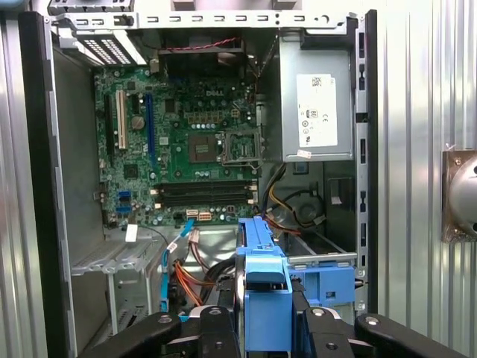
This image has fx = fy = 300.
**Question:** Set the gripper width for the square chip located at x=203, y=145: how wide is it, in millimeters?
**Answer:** 42 mm

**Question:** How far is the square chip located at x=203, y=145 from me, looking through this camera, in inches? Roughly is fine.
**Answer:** 18 in

